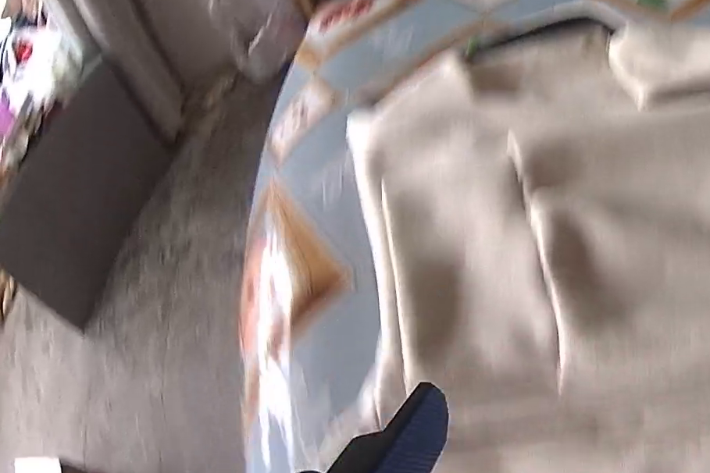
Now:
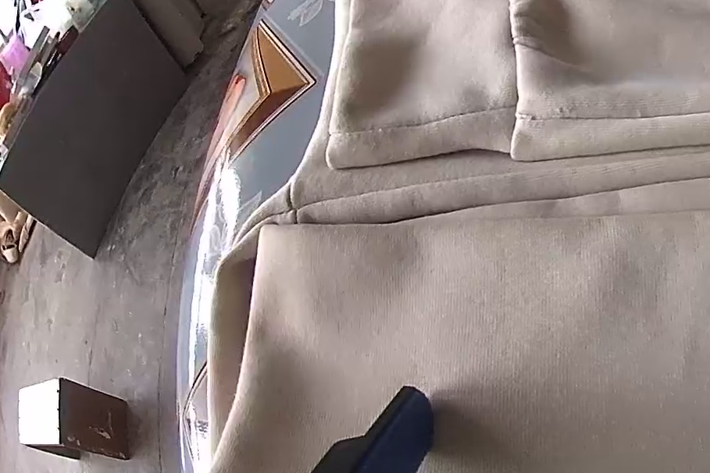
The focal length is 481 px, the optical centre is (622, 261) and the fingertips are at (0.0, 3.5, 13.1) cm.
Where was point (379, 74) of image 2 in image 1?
[436, 310]
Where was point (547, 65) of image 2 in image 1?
[578, 311]
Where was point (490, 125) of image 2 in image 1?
[541, 373]
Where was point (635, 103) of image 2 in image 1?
[651, 340]
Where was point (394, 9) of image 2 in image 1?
[430, 227]
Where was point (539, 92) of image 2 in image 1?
[577, 343]
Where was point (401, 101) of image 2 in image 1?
[462, 341]
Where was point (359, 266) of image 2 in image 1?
out of view
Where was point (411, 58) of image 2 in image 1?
[457, 288]
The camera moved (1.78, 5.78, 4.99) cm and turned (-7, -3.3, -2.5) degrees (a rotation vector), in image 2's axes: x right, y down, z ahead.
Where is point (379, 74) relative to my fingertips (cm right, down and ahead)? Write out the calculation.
Match in image 1: (436, 310)
Lens distortion: too large to triangulate
Depth by eye ≈ 14.1 cm
Right of the camera ≈ -8.3 cm
Down from the camera ≈ -6.4 cm
From the fingertips = (right, down, depth) - fingertips = (-8.3, -6.4, 14.1) - (0.0, 3.5, 13.1) = (-8.3, -9.9, 1.0) cm
If I closed now, would that point be between the fingertips? no
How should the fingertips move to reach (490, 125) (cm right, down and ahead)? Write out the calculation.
Match in image 1: (541, 373)
Lens distortion: small
With the camera's turn undone = (541, 373) rotated by (7, 3.3, 2.5) degrees = (567, 309)
Disparity in y = 309 - 125 = 184 px
Pixels from centre = 309 - 261 = 48 px
Depth = (focal length × move down - pixels from centre × move ahead) / disparity = (481 × 5.78 - 48 × 4.99) / 184 = (2780.18 - 239.52) / 184 = 2540.66 / 184 = 13.8 cm
Right of the camera ≈ -4.0 cm
Down from the camera ≈ -4.1 cm
From the fingertips = (right, down, depth) - fingertips = (-4.0, -4.1, 13.8) - (0.0, 3.5, 13.1) = (-4.0, -7.6, 0.7) cm
If I closed now, would that point be between the fingertips? no
